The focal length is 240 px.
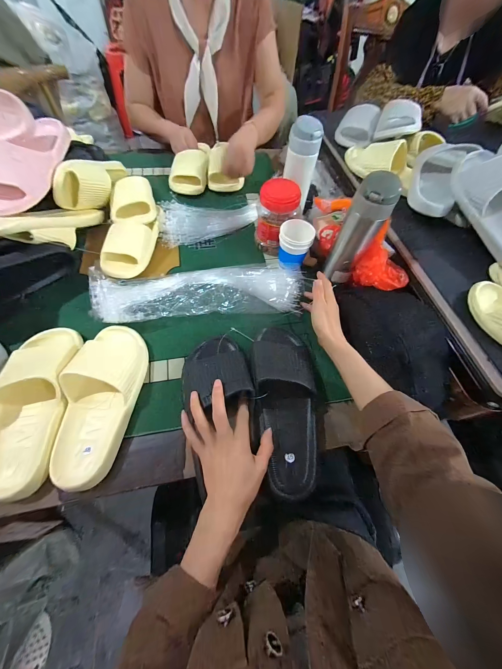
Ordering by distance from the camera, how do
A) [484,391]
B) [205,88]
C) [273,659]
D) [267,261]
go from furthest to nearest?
1. [205,88]
2. [267,261]
3. [484,391]
4. [273,659]

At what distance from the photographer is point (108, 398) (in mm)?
390

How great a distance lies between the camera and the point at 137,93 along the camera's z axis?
799 millimetres

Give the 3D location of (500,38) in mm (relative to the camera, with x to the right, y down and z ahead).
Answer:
(881, -1044, 860)

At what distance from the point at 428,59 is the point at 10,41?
1559 mm

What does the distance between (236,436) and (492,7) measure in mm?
1397

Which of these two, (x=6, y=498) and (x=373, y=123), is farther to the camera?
(x=373, y=123)

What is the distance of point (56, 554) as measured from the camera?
0.761 meters

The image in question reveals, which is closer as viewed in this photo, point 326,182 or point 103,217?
point 103,217

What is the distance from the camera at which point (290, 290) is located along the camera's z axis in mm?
496

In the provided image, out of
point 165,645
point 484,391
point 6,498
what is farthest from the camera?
point 484,391

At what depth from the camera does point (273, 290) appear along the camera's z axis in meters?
0.500

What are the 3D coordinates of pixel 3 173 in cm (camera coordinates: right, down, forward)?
(-48.4, -31.6, 47.7)

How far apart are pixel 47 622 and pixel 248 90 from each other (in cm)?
176.3

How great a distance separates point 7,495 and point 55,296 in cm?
37.5

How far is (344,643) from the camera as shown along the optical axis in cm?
21.9

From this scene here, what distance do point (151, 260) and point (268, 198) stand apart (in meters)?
0.293

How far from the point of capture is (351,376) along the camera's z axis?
0.380 m

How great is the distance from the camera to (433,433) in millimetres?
283

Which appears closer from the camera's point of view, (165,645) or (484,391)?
(165,645)

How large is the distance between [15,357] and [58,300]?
7.43 inches

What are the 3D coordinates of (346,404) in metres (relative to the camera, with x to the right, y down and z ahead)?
(0.163, 0.120, 0.416)

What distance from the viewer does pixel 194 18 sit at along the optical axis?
0.657 metres
